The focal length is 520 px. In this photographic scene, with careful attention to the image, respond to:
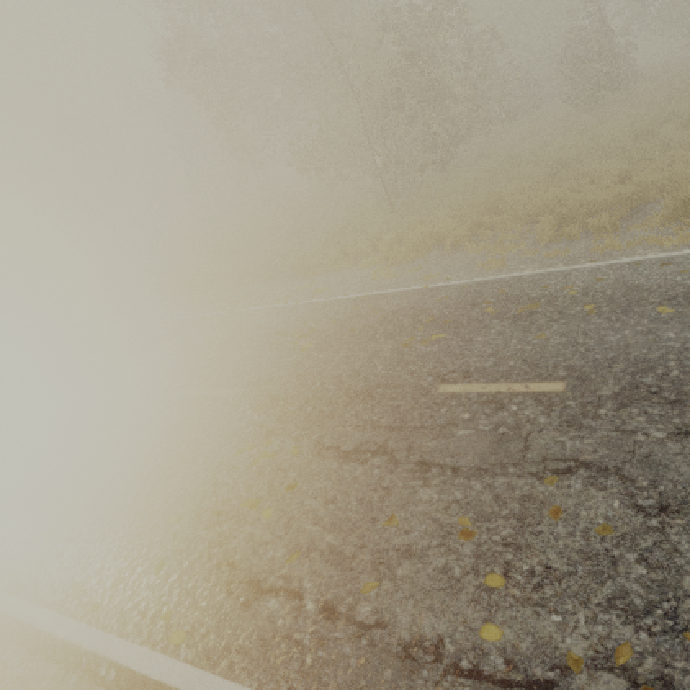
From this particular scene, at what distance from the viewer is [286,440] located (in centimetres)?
683

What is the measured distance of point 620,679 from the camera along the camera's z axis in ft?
10.9

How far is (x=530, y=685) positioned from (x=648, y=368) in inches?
134

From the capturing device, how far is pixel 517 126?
78.7 feet

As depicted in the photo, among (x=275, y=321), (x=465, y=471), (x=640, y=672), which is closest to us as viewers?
(x=640, y=672)

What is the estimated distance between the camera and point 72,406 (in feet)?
35.1

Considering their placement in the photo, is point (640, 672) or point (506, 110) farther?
point (506, 110)

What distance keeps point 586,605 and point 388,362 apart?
14.2 feet

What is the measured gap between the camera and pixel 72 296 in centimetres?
2159

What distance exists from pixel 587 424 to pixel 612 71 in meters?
23.1

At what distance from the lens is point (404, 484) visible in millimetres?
5371

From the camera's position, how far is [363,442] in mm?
6209

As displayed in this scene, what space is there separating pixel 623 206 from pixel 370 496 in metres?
8.17

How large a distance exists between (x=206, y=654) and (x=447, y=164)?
18.2m

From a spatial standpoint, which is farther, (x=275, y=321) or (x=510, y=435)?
(x=275, y=321)

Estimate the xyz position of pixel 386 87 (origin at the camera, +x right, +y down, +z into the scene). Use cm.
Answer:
(135, -831, 1585)

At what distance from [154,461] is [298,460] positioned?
95.5 inches

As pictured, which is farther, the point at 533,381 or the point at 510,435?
the point at 533,381

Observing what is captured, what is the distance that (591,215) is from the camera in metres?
10.8

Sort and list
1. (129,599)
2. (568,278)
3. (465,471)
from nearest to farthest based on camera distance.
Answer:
(465,471), (129,599), (568,278)

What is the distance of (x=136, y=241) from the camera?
3303cm

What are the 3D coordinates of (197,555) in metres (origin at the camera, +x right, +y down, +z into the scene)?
(-1.48, 2.07, 5.69)

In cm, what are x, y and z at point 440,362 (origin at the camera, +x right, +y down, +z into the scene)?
(131, 20, 714)
